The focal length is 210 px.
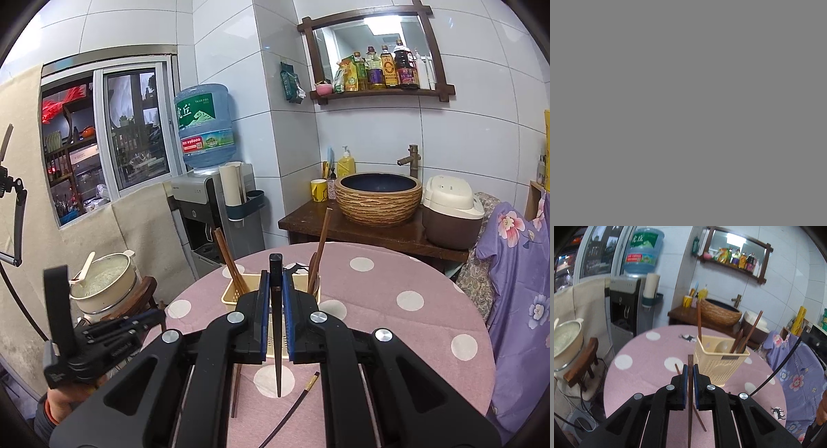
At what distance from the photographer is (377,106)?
0.86m

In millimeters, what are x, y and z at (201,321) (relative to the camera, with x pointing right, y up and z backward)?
(-176, -234, -442)

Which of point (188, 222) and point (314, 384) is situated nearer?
point (314, 384)

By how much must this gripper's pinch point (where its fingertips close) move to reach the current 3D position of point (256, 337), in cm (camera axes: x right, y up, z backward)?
(-0.8, -0.6, 5.9)

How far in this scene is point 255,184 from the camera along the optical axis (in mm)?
1035

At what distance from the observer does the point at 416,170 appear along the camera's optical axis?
805 mm

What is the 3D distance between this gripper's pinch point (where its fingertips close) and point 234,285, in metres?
0.23

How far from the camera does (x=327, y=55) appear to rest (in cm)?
87.9

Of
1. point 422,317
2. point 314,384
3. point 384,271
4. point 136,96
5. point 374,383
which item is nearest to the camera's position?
point 374,383

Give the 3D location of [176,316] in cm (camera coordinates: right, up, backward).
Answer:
(-25.1, -23.9, -45.8)

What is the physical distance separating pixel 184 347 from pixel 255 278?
28.7 centimetres

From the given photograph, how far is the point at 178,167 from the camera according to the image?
1056 millimetres

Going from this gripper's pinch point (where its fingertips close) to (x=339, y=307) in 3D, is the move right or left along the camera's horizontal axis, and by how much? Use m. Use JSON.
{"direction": "right", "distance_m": 0.142}

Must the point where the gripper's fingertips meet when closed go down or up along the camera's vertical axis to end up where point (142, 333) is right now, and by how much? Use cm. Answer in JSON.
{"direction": "down", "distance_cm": 7.8}

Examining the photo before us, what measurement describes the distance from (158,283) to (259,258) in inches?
27.90

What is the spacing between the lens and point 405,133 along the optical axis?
32.70 inches

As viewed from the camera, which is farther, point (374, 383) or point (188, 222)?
point (188, 222)

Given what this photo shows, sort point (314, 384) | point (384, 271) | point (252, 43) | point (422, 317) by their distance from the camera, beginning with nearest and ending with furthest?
point (314, 384), point (422, 317), point (384, 271), point (252, 43)

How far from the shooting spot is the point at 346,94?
85.6 cm

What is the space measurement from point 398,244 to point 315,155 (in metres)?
0.70

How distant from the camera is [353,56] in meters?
0.74

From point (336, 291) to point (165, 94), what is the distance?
3.963ft

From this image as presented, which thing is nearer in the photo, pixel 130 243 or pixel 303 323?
pixel 303 323

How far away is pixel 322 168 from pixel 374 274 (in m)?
0.78

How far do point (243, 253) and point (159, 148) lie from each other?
0.73m

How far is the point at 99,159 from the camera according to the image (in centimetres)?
74.8

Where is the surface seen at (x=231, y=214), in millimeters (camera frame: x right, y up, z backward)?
(-181, 33, -870)
